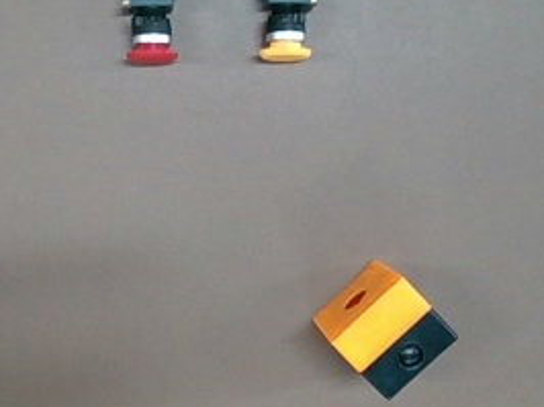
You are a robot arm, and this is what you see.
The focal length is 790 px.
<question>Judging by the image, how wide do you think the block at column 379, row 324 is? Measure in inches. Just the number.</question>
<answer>3.4</answer>
